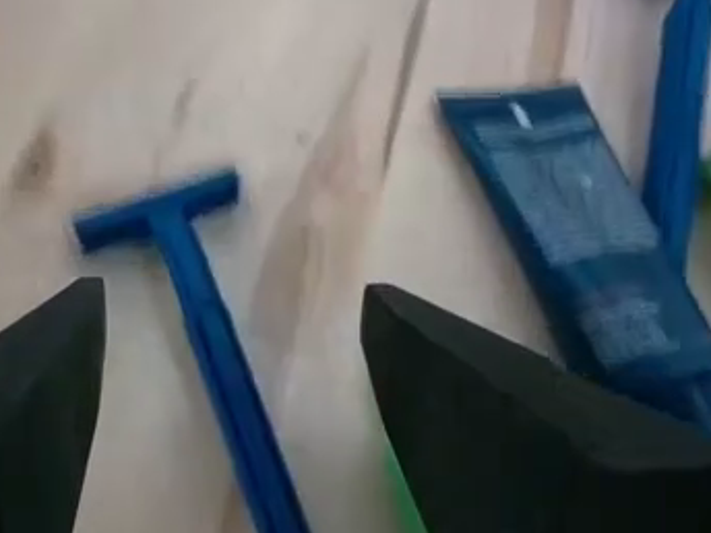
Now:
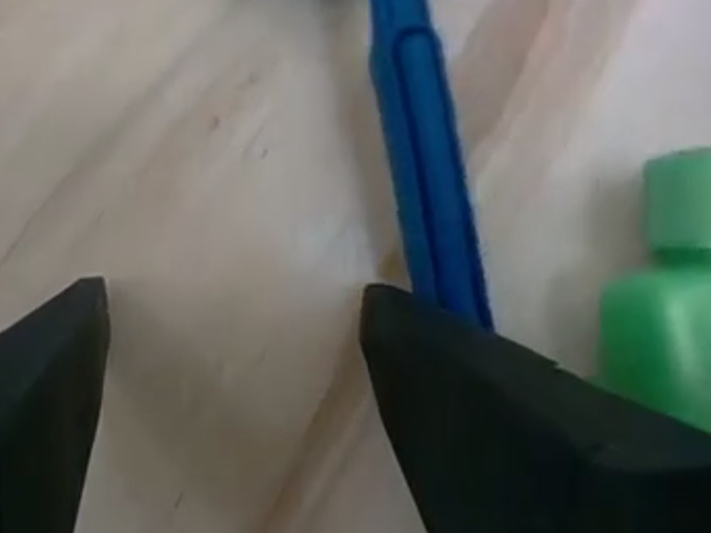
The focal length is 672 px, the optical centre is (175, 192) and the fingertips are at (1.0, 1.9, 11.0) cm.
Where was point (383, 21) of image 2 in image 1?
[184, 297]
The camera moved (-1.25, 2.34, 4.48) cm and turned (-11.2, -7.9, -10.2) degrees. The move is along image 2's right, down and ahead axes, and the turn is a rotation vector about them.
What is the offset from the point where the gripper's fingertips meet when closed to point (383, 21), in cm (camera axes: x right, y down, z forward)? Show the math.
In image 1: (184, 297)
Lens distortion: small
Without the rotation = (184, 297) rotated by (11.2, 7.9, 10.2) degrees = (269, 174)
Shift in y = 174 - 21 = 153 px
Pixels from centre = 174 - 192 = -18 px
Depth = (focal length * move down - pixels from centre * move ahead) / shift = (672 * 2.34 - (-18) * 4.48) / 153 = (1572.48 - (-80.64)) / 153 = 1653.12 / 153 = 10.8 cm
Right of the camera = (x - centre x) * depth / focal length = (383 - 175) * 10.8 / 672 = 3.3 cm
Down from the camera = (y - centre y) * depth / focal length = (21 - 192) * 10.8 / 672 = -2.7 cm
From the fingertips = (right, down, depth) - fingertips = (3.3, -2.7, 10.8) - (1.0, 1.9, 11.0) = (2.3, -4.6, -0.2) cm
Would the fingertips close on that exact spot? no
